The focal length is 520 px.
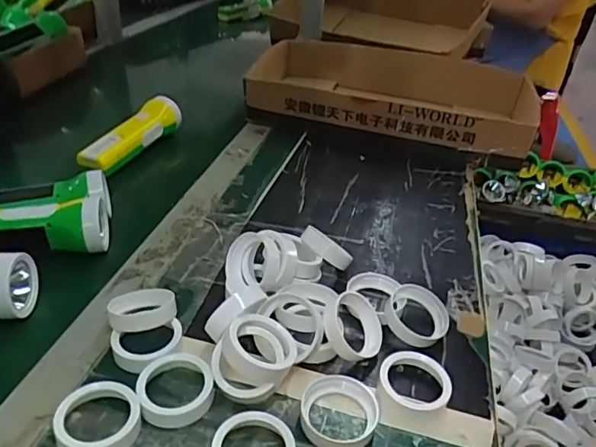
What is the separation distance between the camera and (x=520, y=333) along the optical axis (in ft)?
2.35

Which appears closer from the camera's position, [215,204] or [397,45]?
[215,204]

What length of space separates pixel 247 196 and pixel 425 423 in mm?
336

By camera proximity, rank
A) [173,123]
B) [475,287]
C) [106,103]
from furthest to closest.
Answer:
[106,103]
[173,123]
[475,287]

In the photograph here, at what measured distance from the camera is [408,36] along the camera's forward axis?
3.083 feet

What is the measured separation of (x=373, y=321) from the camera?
42.9 cm

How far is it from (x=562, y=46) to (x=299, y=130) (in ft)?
6.05

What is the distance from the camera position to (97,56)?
3.620 ft

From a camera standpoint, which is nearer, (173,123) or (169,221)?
(169,221)

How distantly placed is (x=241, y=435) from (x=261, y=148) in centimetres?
43.7

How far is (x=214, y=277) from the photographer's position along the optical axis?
0.49 meters

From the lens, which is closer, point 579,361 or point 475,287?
point 475,287

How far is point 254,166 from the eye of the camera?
0.68 meters

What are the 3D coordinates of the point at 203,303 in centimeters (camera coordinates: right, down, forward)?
(-8.3, 7.1, 45.6)

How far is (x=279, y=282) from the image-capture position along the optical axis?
45.2cm

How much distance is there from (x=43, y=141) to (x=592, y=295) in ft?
3.08

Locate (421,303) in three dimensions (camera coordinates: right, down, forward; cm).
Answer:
(11.1, 7.2, 46.7)

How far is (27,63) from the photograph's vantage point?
31.75 inches

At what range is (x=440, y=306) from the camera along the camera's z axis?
457 millimetres

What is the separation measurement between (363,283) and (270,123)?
38.6 centimetres

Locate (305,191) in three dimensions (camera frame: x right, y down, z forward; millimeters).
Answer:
(9, -39, 633)

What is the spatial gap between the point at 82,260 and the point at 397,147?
0.46 meters

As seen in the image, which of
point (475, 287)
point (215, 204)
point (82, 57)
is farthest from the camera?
point (82, 57)
